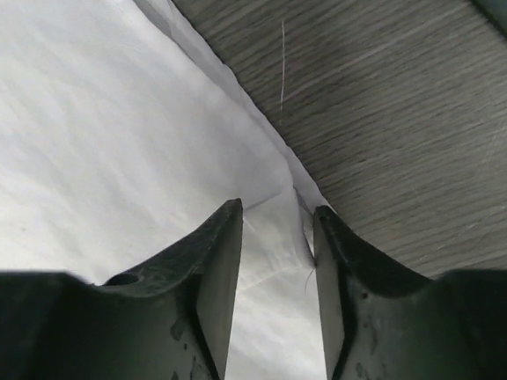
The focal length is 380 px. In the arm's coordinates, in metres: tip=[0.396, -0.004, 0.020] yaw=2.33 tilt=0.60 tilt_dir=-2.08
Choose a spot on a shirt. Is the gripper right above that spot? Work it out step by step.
Shirt: pixel (41, 134)
Going straight down, the gripper lands at: (278, 208)
Error right in the image ≈ -0.101 m
Error up in the image ≈ 0.027 m
Image right, in the arm's axes = (cos(yaw), sin(yaw)) = (cos(2.33), sin(2.33)) = (-0.688, 0.725)
Image up, in the arm's axes = (-sin(yaw), cos(yaw)) = (-0.725, -0.688)
Move = error right · image right + error up · image up = -0.101 · (-0.688, 0.725) + 0.027 · (-0.725, -0.688) = (0.050, -0.092) m
Goal = tip + move = (0.396, -0.004) + (0.050, -0.092) = (0.446, -0.096) m
Distance to move = √(0.050² + (-0.092)²) = 0.105 m
Lined up (within 0.02 m)? 0.105 ≥ 0.02, so no
